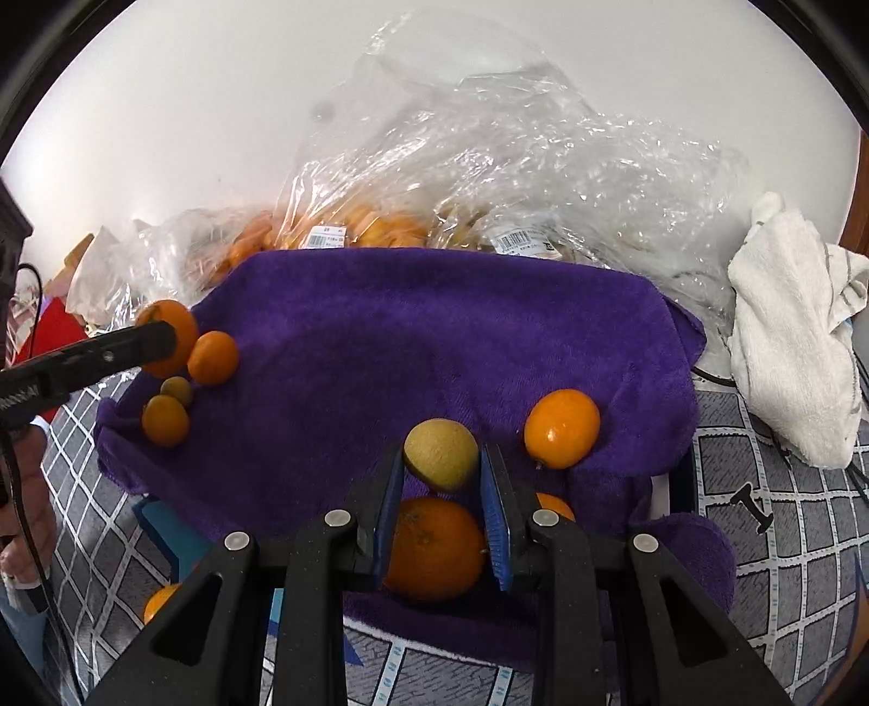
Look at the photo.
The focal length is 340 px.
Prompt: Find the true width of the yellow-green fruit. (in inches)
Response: 1.1

